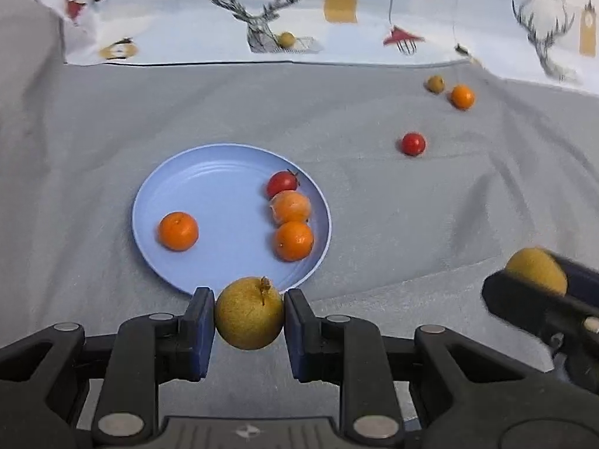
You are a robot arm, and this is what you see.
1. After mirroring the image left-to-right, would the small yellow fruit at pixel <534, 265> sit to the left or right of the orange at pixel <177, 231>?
Left.
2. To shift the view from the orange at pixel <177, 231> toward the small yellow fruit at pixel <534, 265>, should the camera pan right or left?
Right.
